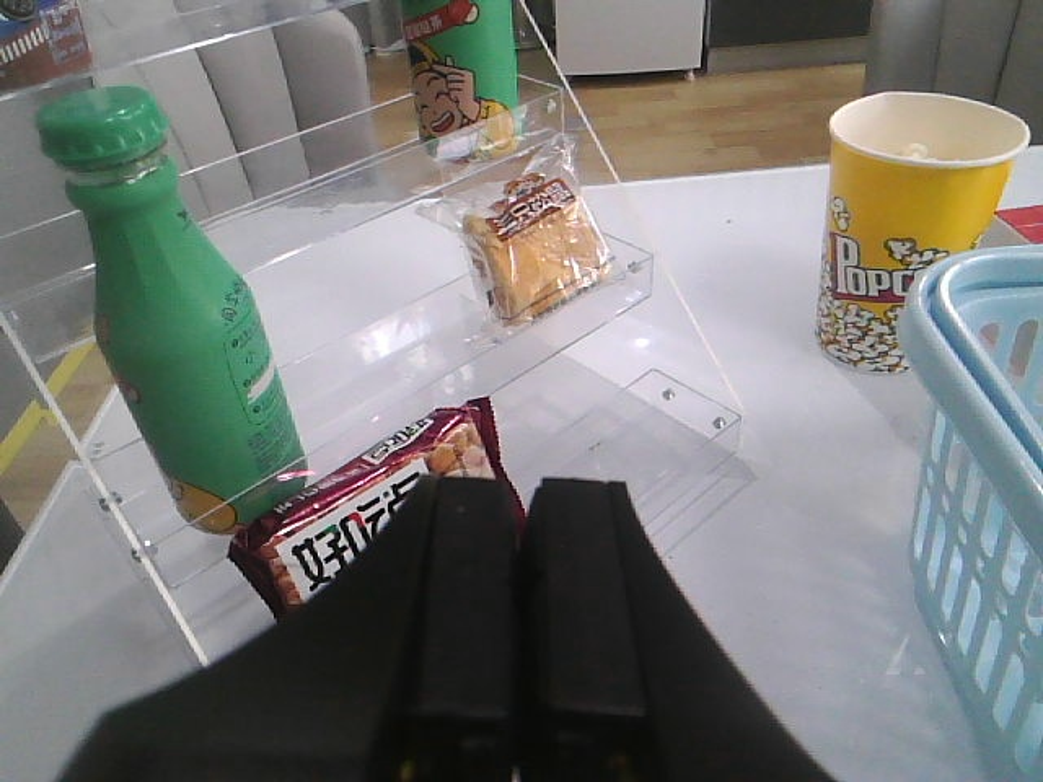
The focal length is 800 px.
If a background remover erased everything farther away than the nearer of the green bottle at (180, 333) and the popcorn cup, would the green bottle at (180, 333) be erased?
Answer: no
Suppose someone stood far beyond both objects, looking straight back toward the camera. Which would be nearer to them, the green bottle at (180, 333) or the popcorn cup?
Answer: the popcorn cup
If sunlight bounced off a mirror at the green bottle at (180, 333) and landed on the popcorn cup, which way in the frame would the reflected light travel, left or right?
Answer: right
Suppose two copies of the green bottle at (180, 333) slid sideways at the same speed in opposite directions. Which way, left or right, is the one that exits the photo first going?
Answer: left
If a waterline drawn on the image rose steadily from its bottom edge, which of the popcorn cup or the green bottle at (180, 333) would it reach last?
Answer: the popcorn cup
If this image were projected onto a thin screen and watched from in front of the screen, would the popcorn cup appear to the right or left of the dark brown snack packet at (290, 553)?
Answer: right
